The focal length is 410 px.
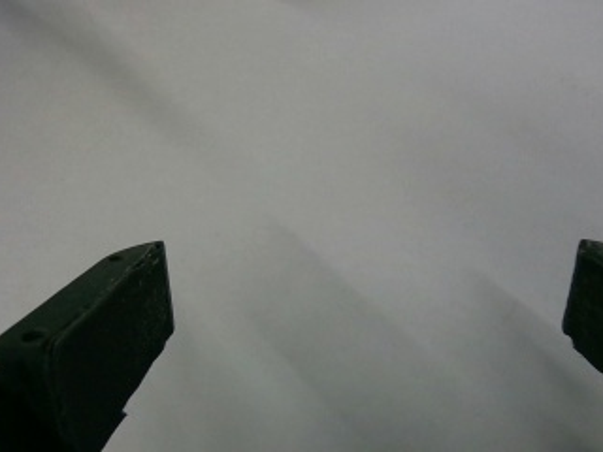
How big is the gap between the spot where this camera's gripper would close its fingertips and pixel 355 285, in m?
0.02

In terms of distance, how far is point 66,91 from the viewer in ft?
0.60

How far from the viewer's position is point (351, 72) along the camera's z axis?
0.16 metres

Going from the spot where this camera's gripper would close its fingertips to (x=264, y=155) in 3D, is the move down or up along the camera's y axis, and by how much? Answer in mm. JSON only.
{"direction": "up", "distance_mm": 32}

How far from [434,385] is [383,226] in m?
0.05

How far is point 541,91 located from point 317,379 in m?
0.13

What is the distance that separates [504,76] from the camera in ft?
0.49

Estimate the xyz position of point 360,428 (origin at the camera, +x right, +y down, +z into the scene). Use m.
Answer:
(0.016, 0.054, 0.107)

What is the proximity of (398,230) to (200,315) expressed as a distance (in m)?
0.07

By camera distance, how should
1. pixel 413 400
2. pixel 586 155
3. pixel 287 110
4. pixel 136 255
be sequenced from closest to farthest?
pixel 136 255 → pixel 413 400 → pixel 586 155 → pixel 287 110

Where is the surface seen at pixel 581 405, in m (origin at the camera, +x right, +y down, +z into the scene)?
(0.073, 0.047, 0.101)

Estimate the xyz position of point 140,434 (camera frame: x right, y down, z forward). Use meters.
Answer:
(-0.044, 0.058, 0.116)

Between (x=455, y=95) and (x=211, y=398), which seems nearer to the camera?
(x=211, y=398)

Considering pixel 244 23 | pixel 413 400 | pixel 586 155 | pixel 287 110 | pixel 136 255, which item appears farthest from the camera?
pixel 244 23

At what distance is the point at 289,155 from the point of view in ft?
0.49

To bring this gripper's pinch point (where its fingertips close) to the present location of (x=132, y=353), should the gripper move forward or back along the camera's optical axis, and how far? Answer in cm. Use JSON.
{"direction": "back", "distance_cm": 3.5}

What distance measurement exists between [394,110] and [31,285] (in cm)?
14.1

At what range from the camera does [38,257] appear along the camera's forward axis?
0.484ft

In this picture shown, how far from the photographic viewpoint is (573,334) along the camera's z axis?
0.08 metres

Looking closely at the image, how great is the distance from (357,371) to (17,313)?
11.1 centimetres

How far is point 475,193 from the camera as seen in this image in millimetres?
131

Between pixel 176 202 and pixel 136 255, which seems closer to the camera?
pixel 136 255

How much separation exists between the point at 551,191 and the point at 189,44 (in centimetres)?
15.9

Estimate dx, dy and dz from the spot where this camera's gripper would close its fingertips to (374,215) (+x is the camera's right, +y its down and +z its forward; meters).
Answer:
(0.008, -0.010, 0.022)

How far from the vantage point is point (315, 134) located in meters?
0.15

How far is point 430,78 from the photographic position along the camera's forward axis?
155 mm

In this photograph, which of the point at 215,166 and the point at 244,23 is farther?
the point at 244,23
